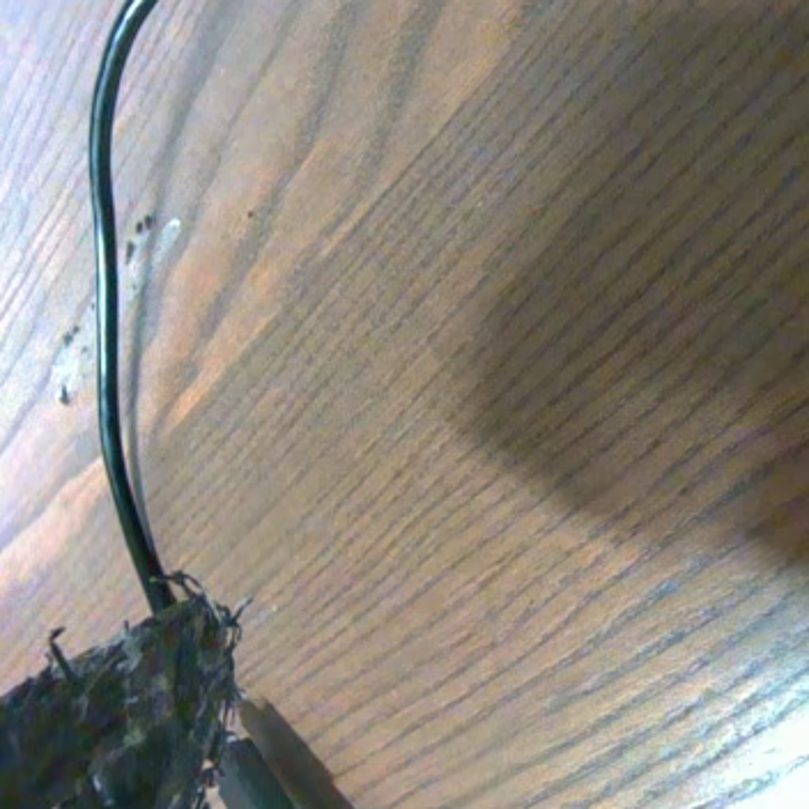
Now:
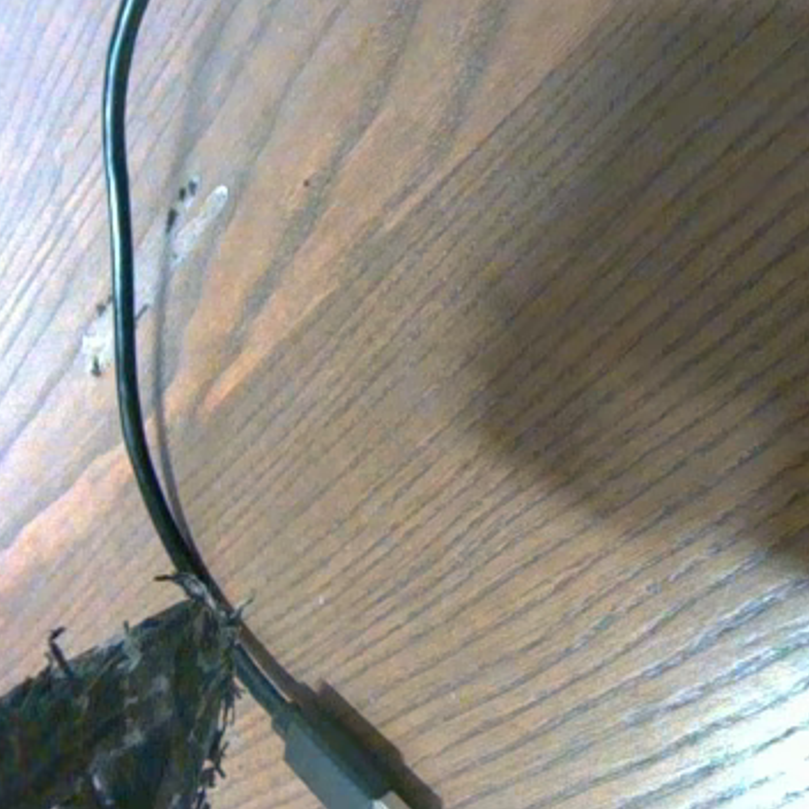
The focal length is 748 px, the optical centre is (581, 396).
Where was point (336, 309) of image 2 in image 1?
[280, 331]
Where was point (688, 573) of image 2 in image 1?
[595, 566]
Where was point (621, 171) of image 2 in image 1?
[524, 195]
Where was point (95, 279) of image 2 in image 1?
[63, 310]
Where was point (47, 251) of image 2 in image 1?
[17, 285]
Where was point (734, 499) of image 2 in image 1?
[632, 495]
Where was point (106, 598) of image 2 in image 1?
[78, 618]
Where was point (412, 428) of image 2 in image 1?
[350, 441]
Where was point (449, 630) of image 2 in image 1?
[388, 631]
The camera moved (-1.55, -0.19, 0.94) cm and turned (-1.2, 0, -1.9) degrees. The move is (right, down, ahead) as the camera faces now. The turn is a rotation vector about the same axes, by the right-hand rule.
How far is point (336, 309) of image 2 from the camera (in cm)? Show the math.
In image 1: (280, 331)
Lens distortion: small
Corrected for the turn = (280, 331) rotated by (1.2, 0, 1.9) degrees = (282, 305)
Disparity in x = 282 - 336 = -54 px
Pixels from centre = 282 - 581 = -299 px
Depth = (focal length * move right - pixels from centre * move ahead) / disparity = (748 * (-1.55) - (-299) * 0.94) / (-54) = (-1159.4 - (-281.06)) / (-54) = -878.34 / (-54) = 16.3 cm
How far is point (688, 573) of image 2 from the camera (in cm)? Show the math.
In image 1: (595, 566)
Lens distortion: small
Corrected for the turn = (595, 566) rotated by (1.2, 0, 1.9) degrees = (590, 550)
Disparity in x = 590 - 688 = -98 px
Pixels from centre = 590 - 581 = 9 px
Depth = (focal length * move right - pixels from centre * move ahead) / disparity = (748 * (-1.55) - 9 * 0.94) / (-98) = (-1159.4 - 8.46) / (-98) = -1167.86 / (-98) = 11.9 cm
